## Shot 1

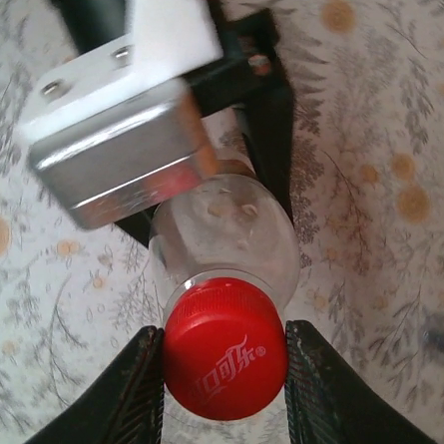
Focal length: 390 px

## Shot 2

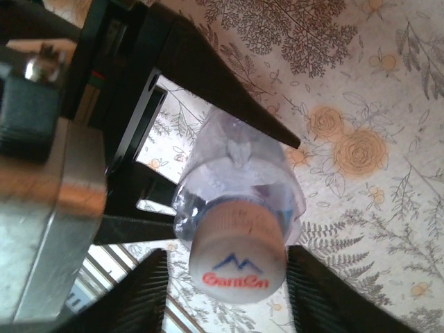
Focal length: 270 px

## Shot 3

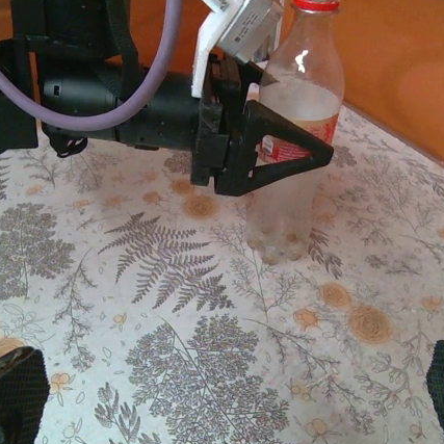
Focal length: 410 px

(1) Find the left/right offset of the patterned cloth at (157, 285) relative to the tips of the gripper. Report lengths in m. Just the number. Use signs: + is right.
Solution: -0.071
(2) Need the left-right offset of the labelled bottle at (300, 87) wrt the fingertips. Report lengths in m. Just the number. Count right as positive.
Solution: 0.045
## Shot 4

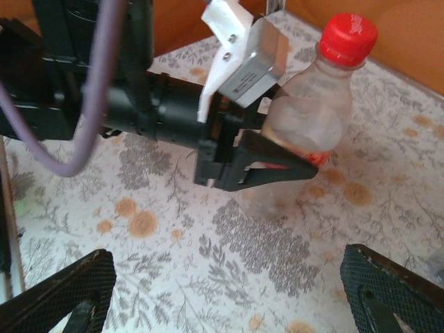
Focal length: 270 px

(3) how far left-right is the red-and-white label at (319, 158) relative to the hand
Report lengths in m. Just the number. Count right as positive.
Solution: 0.076
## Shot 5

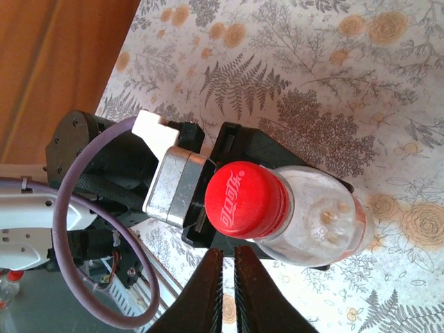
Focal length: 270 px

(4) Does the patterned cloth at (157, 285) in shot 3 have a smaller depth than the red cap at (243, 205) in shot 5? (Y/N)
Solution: N
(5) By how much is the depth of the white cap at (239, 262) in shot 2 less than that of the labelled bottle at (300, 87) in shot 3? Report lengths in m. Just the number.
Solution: 0.196
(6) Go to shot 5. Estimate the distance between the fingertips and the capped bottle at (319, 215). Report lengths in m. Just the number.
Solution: 0.071
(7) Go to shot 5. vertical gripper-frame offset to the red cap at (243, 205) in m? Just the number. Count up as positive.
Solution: 0.015
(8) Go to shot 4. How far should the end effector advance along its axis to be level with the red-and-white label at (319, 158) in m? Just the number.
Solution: 0.130
